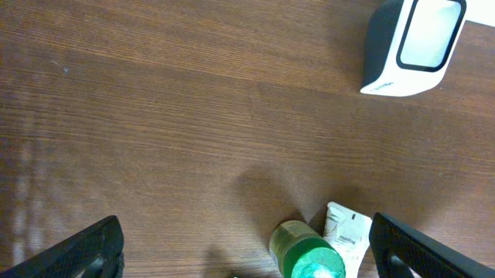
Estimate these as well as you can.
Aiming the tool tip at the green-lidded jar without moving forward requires 6.4 cm right and 16.4 cm down.
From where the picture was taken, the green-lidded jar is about 27.1 cm away.
